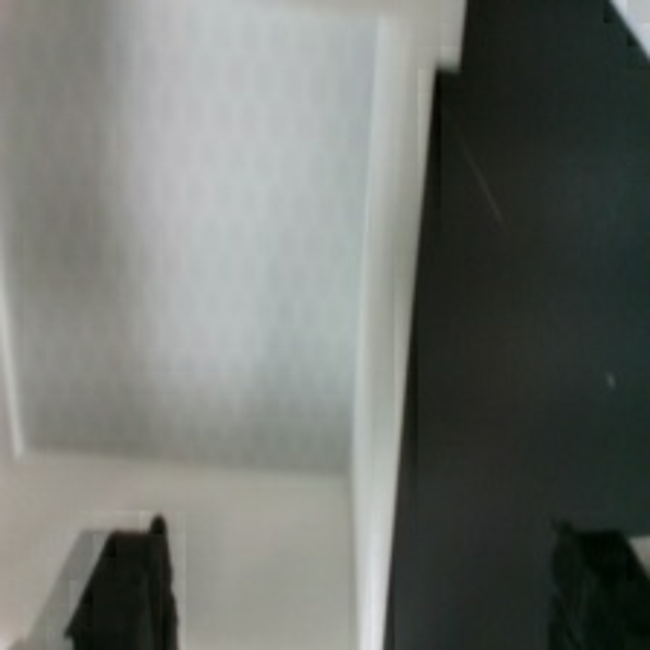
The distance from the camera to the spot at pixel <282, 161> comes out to 118 millimetres.
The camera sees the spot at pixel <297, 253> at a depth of 124 millimetres.
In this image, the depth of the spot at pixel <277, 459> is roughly 139 millimetres.
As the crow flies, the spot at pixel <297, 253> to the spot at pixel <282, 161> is 15 millimetres.
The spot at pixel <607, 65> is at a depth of 116 millimetres.
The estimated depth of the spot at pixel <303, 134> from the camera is 117 millimetres.
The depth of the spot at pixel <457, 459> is 142 millimetres.
